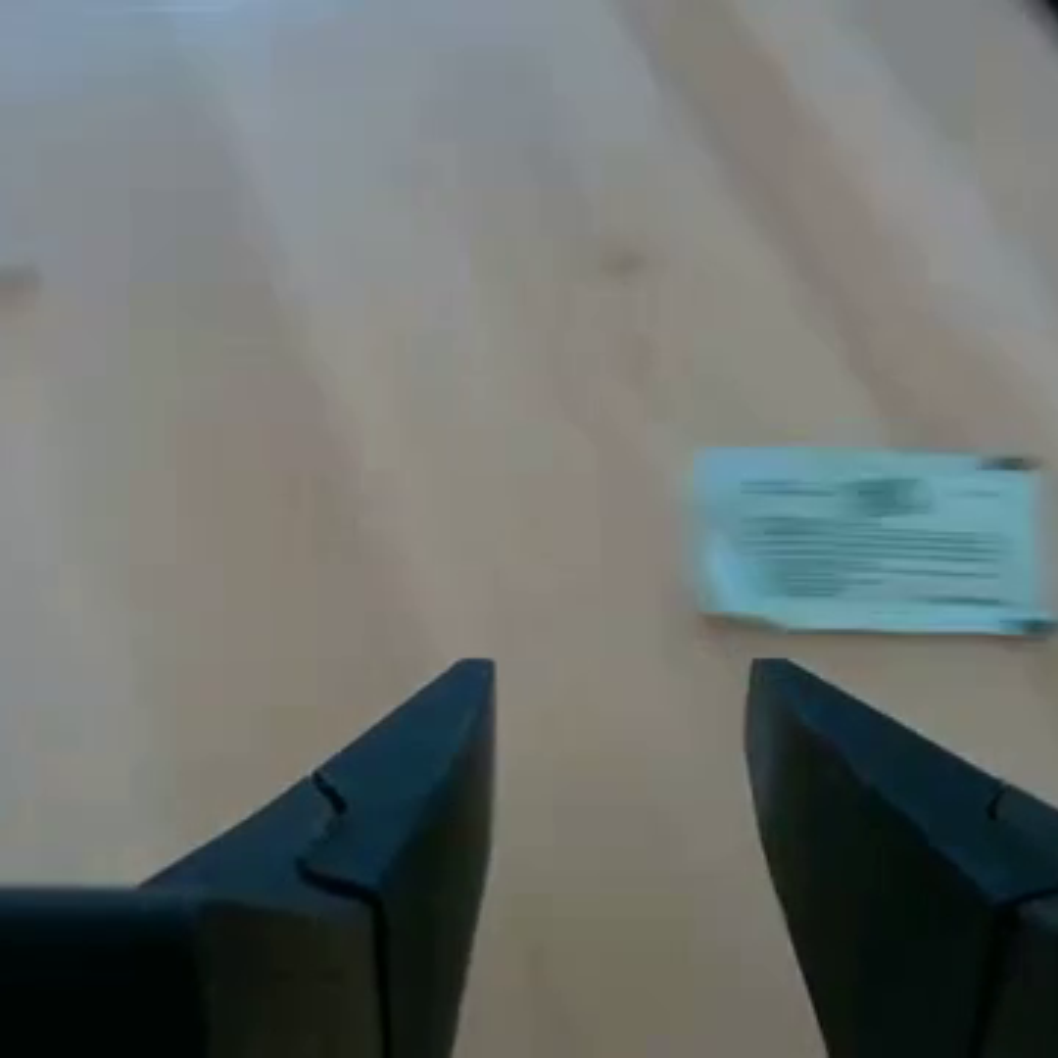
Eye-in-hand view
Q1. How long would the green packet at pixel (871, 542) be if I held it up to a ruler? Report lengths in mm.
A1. 65 mm

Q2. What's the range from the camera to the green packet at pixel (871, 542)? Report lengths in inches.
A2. 6.8 in

